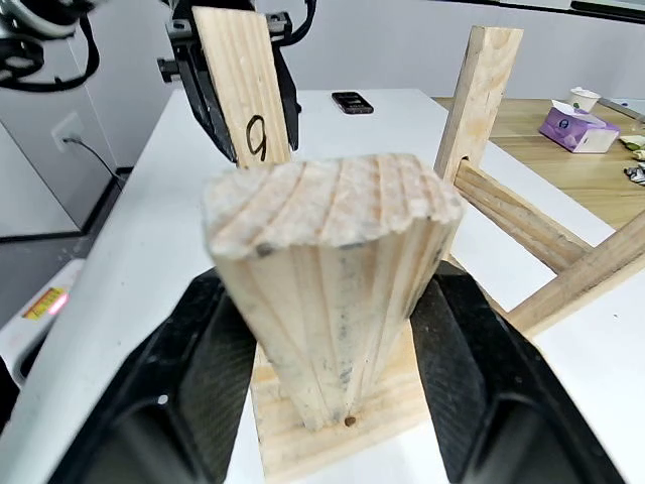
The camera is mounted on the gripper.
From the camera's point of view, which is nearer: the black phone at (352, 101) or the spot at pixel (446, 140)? the spot at pixel (446, 140)
